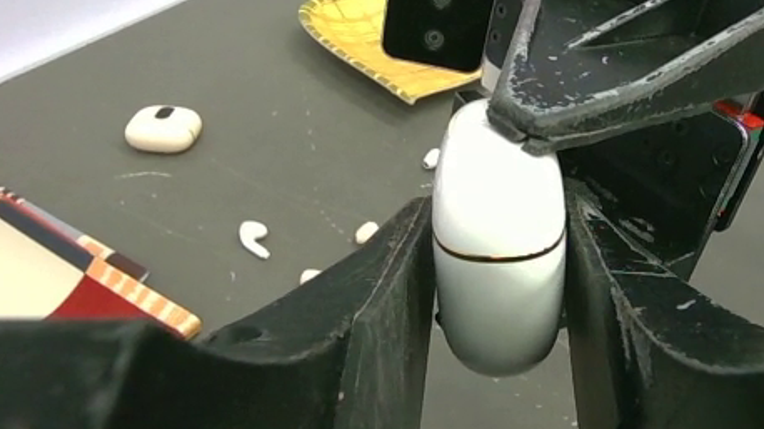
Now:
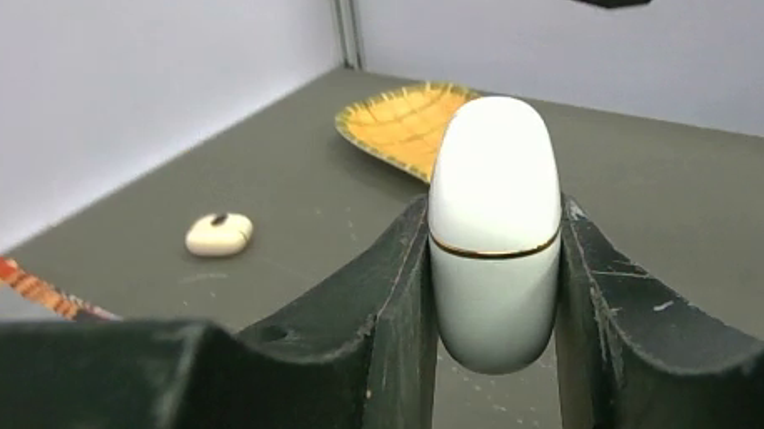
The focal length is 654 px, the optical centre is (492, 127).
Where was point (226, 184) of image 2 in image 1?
[171, 70]
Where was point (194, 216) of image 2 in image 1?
[135, 105]
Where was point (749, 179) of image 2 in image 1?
hidden
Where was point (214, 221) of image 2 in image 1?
[158, 113]
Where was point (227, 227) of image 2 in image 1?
[173, 122]
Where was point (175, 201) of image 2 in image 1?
[114, 83]
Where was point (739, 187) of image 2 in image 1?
hidden
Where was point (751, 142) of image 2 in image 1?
hidden
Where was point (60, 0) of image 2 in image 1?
out of view
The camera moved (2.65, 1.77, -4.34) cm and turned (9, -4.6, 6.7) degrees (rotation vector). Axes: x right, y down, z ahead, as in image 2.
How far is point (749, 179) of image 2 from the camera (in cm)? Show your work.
Match in image 1: hidden, so can't triangulate
Estimated depth ≈ 65.5 cm
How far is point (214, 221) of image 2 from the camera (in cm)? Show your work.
Match in image 1: (158, 113)
Lens distortion: small
Corrected for the turn = (158, 113) rotated by (-9, 4.6, -6.7) degrees = (224, 250)
Shift in y = 250 − 221 = 29 px
Pixels from centre = 250 − 127 = 123 px
Depth = (focal length × move down − pixels from centre × move ahead) ÷ shift = (654 × 1.77 − 123 × (-4.34)) ÷ 29 = (1157.58 − (-533.82)) ÷ 29 = 1691.4 ÷ 29 = 58.3 cm
